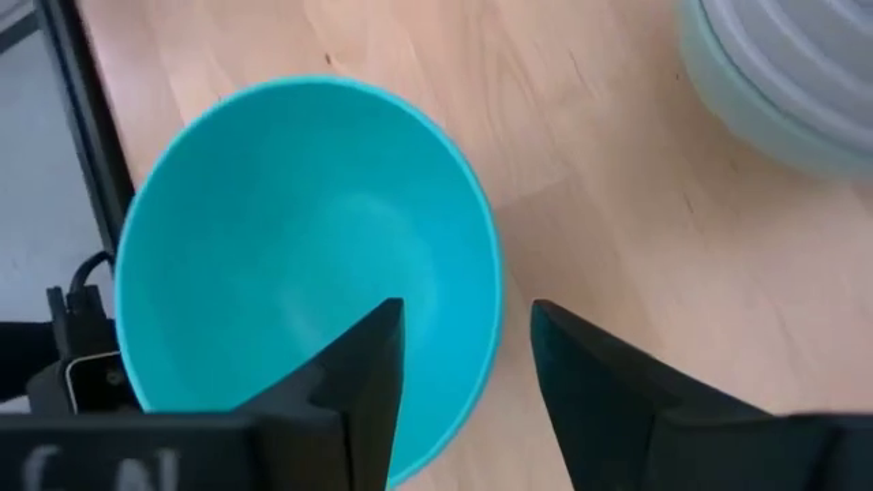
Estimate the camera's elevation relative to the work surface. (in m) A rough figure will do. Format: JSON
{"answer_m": 0.20}

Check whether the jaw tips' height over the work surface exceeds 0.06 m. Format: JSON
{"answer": true}

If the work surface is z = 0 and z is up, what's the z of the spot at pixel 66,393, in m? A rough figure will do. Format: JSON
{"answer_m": 0.04}

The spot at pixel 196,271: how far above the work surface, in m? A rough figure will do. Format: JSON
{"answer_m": 0.05}

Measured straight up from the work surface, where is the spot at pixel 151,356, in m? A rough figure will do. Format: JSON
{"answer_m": 0.07}

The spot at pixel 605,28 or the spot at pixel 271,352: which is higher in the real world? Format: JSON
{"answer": "spot at pixel 271,352"}

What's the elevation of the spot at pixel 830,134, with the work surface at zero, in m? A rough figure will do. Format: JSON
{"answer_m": 0.06}

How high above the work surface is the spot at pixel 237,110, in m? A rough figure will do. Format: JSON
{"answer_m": 0.07}

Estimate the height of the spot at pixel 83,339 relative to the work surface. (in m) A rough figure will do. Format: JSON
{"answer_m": 0.03}

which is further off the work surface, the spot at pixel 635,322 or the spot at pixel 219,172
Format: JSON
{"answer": "spot at pixel 219,172"}

